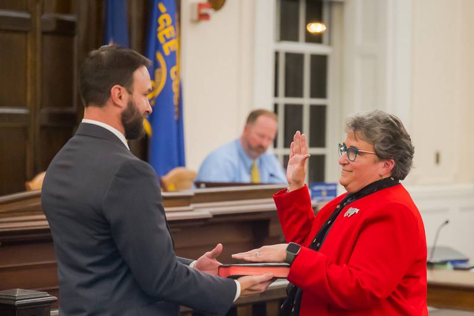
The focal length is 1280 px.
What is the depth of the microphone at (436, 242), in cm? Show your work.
Edge pixels: (447, 219), (430, 265)
Physical size across the view ≈ 25.8 cm
Apparent size = √((447 - 430)² + (265 - 219)²) = 49 px
Distance from the camera = focal length · physical size / apparent size = 1280 · 25.8 / 49 = 674.0 cm
